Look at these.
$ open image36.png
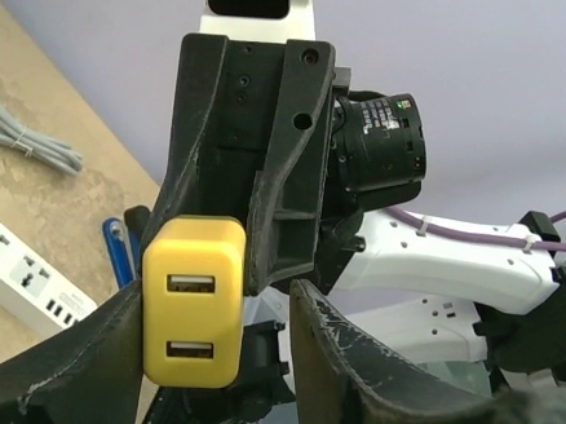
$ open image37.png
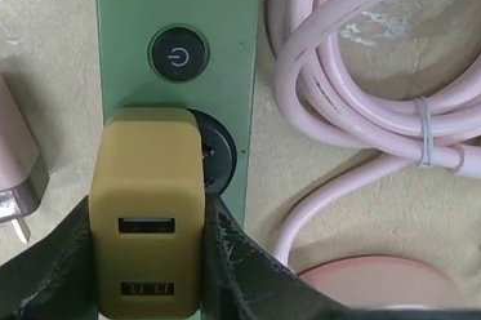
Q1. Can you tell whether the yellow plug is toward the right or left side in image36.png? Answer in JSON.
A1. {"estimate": "left"}

